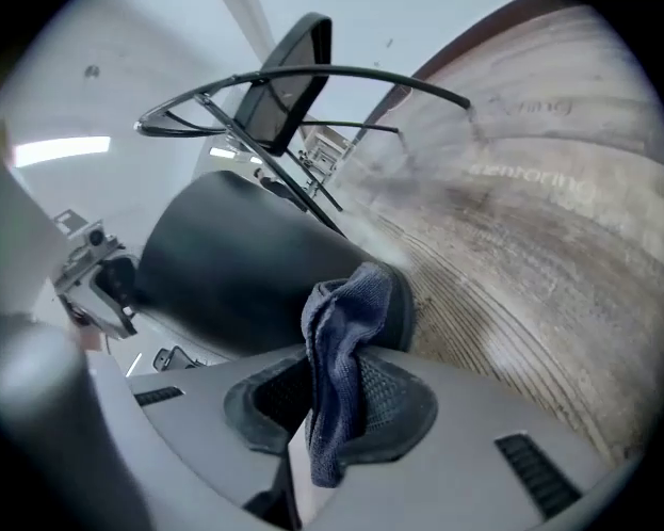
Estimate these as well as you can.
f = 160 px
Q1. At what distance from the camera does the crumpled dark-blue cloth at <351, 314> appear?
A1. 9.4 cm

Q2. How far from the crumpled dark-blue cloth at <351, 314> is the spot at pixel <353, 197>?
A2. 67.6 cm

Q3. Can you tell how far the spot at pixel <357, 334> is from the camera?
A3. 8.9 cm

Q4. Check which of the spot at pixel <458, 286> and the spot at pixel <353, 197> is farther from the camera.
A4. The spot at pixel <353, 197>

